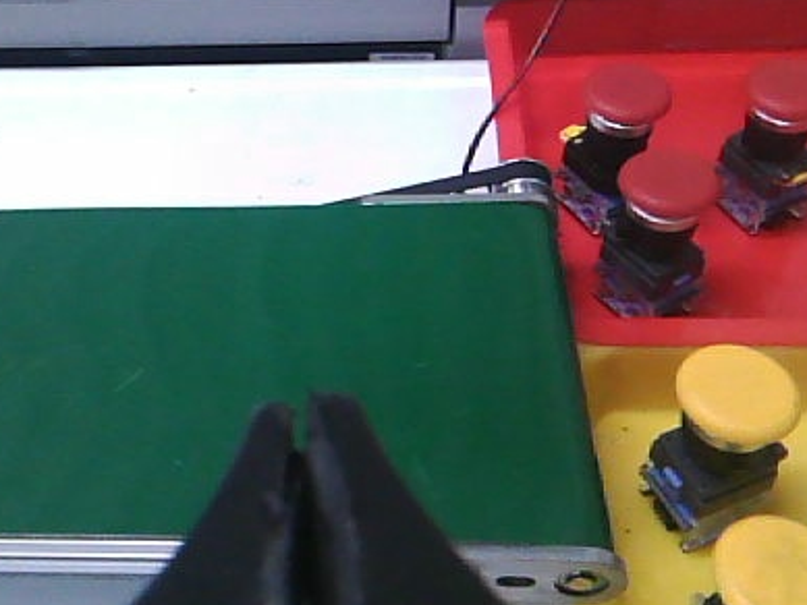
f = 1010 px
To turn away from the red cap at (x=666, y=185), should the wrist camera pan right or left?
Answer: Left
For a person standing where the camera is and facing the same way, which hand, left or right, is farther from the red cap at (x=666, y=185)?
Answer: Left
